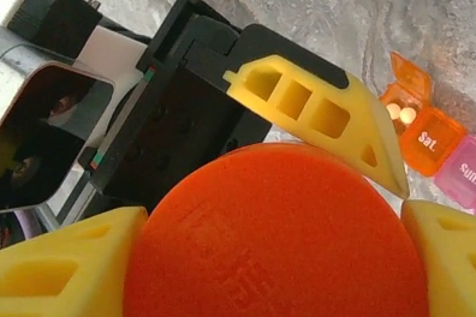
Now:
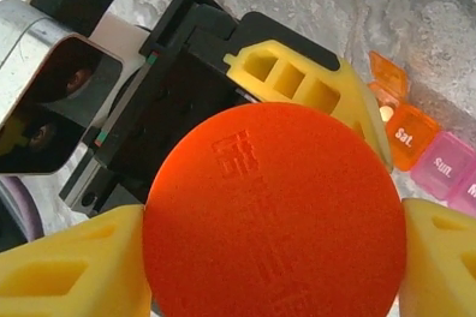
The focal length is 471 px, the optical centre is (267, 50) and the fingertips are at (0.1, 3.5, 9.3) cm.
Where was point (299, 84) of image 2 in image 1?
[305, 103]
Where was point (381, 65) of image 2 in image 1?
[402, 66]
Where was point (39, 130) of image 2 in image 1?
[22, 162]
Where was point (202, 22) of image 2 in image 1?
[201, 35]
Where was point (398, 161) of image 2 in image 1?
[421, 166]
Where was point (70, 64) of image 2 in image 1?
[51, 92]
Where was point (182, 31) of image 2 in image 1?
[180, 45]
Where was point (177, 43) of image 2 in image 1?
[174, 58]
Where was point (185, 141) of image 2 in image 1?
[174, 191]
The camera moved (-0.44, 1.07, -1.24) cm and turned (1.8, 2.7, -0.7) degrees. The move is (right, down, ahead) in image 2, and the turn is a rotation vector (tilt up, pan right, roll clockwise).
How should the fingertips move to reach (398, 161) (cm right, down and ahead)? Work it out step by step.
Same point in image 1: (421, 166)
Lens distortion: small
With the camera's turn undone = (421, 166) rotated by (-1.8, -2.7, 0.7) degrees = (396, 182)
Shift in y = 182 − 161 = 21 px
Pixels from centre = 182 − 50 = 132 px
Depth = (focal length × move down − pixels from centre × move ahead) ÷ shift = (471 × 1.07 − 132 × (-1.24)) ÷ 21 = (503.97 − (-163.68)) ÷ 21 = 667.65 ÷ 21 = 31.8 cm
Right of the camera = (x − centre x) × depth ÷ focal length = (398 − 267) × 31.8 ÷ 471 = 8.8 cm
Down from the camera = (y − centre y) × depth ÷ focal length = (161 − 50) × 31.8 ÷ 471 = 7.5 cm
Offset = (right, down, depth) − fingertips = (8.8, 7.5, 31.8) − (0.1, 3.5, 9.3) = (8.7, 4.0, 22.5) cm
Would closing now pinch that exact spot? no
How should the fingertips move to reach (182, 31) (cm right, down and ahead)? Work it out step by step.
Same point in image 1: (180, 45)
Lens distortion: small
With the camera's turn undone = (180, 45) rotated by (-1.8, -2.7, 0.7) degrees = (157, 59)
Shift in y = 59 − 31 = 28 px
Pixels from centre = 59 − 50 = 9 px
Depth = (focal length × move down − pixels from centre × move ahead) ÷ shift = (471 × 1.07 − 9 × (-1.24)) ÷ 28 = (503.97 − (-11.16)) ÷ 28 = 515.13 ÷ 28 = 18.4 cm
Right of the camera = (x − centre x) × depth ÷ focal length = (182 − 267) × 18.4 ÷ 471 = -3.3 cm
Down from the camera = (y − centre y) × depth ÷ focal length = (31 − 50) × 18.4 ÷ 471 = -0.7 cm
Offset = (right, down, depth) − fingertips = (-3.3, -0.7, 18.4) − (0.1, 3.5, 9.3) = (-3.4, -4.2, 9.1) cm
Would closing now pinch that exact spot? no
